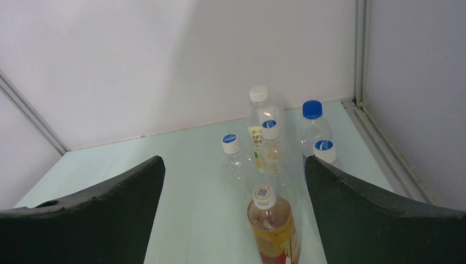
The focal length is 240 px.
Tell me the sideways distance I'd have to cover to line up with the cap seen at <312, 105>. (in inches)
right by 4.9
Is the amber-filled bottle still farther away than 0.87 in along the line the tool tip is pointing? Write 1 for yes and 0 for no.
1
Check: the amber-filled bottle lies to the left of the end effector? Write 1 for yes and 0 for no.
0
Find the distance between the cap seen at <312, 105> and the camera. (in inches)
14.8
